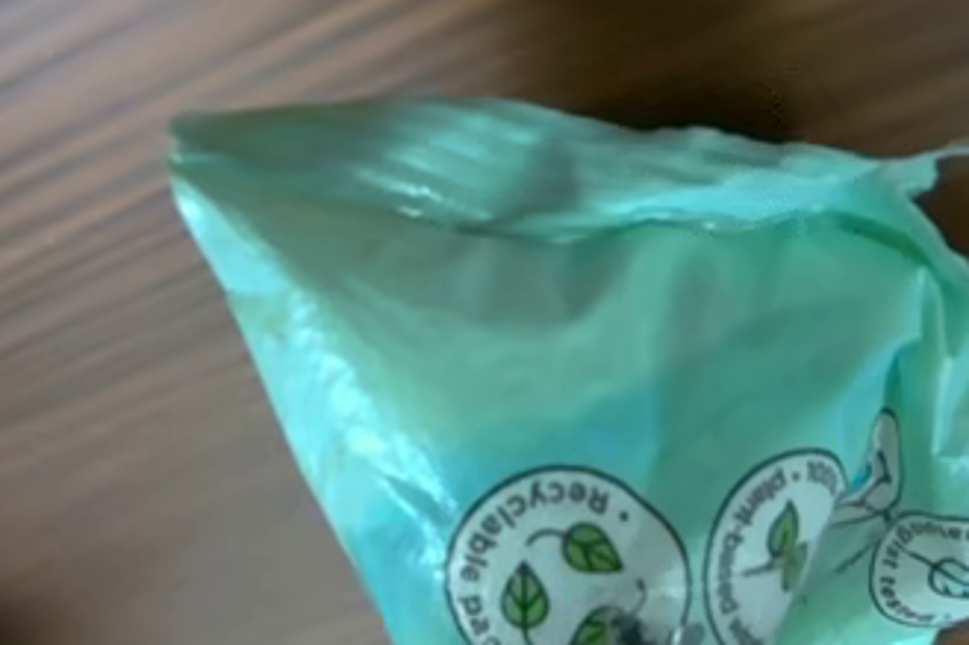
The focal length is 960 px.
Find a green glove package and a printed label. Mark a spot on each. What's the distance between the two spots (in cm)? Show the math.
Green glove package: pixel (667, 396), depth ≈ 6.6 cm
Printed label: pixel (569, 552), depth ≈ 6.4 cm
Gap in the image plane ≈ 1.2 cm
Depth gap = 6.6 - 6.4 = 0.2 cm
Total distance = sqrt(gap in the image plane^2 + depth gap^2) = sqrt(1.2^2 + 0.2^2) = 1.2 cm
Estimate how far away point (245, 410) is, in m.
0.101
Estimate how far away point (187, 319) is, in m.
0.094
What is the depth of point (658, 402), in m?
0.066
